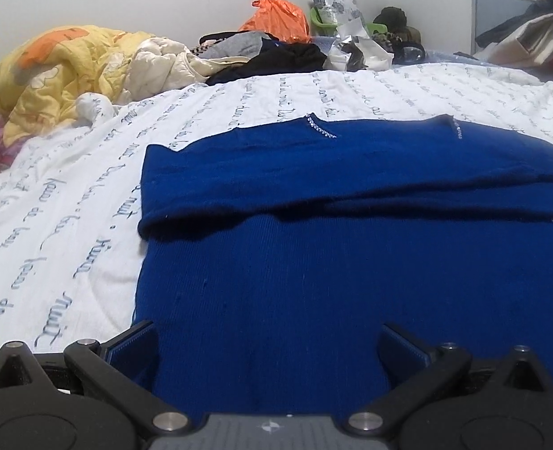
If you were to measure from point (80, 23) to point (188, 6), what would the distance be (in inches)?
27.04

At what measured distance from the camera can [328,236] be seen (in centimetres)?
20.2

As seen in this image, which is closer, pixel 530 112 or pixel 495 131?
pixel 495 131

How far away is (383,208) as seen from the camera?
217 millimetres

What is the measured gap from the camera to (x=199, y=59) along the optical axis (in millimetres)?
706

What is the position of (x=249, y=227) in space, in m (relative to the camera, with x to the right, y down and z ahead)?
(-0.017, 0.001, 0.210)

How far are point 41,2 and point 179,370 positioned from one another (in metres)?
2.24

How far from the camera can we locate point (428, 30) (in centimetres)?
219.7

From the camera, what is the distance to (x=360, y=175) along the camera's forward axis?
24.5 cm

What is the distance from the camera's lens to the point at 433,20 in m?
2.11

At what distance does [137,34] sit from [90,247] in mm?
792

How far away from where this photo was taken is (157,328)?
0.16 metres

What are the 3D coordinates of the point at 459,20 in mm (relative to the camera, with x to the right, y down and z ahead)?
(1384, -1571, 1893)

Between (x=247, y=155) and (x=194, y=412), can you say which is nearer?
(x=194, y=412)

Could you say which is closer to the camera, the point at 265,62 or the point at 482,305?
the point at 482,305

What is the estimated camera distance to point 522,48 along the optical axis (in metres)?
1.11

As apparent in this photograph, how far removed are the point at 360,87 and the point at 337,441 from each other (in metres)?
0.57

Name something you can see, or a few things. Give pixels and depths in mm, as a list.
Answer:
- white bedsheet (50,224): 265 mm
- dark blue sweater (318,269): 180 mm
- orange bag (278,20): 1324 mm
- yellow quilt (59,67): 618 mm
